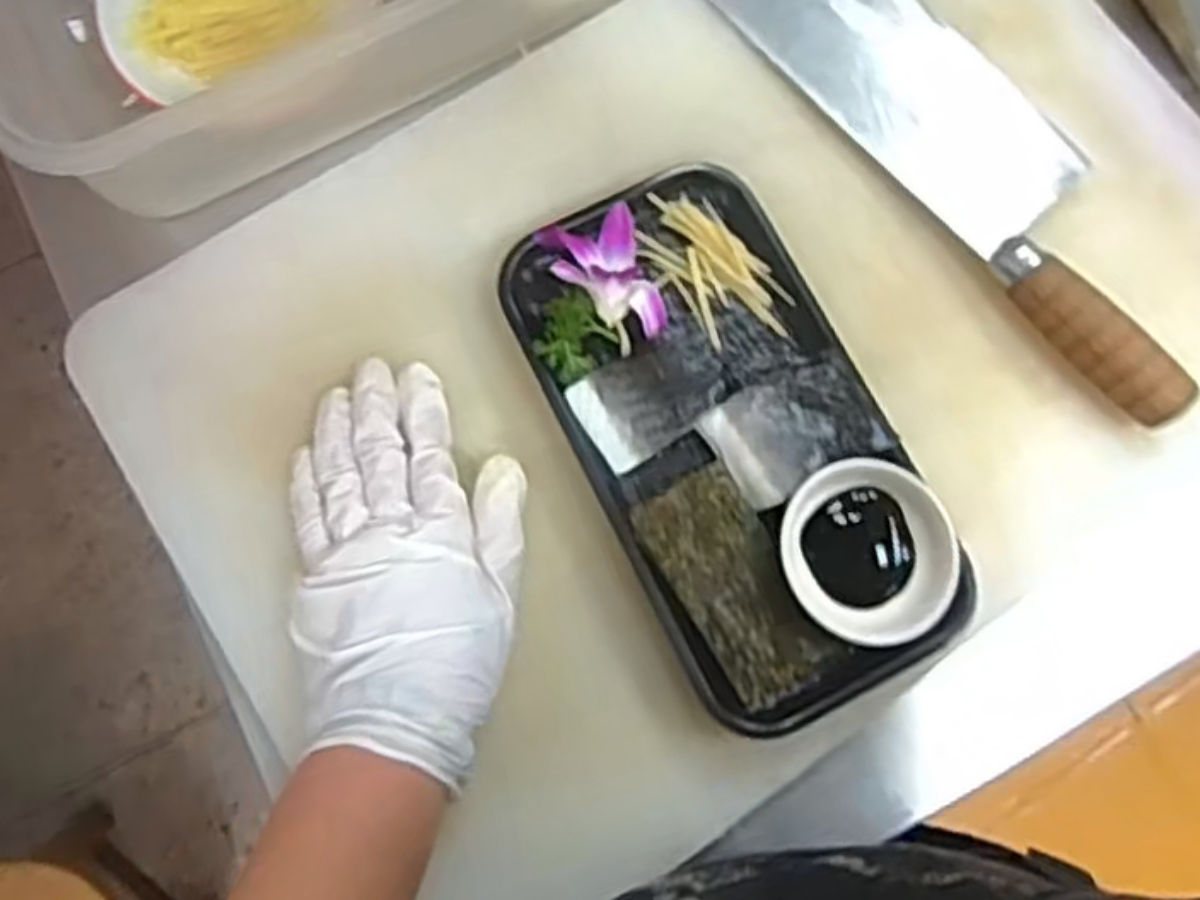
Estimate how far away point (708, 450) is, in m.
0.47
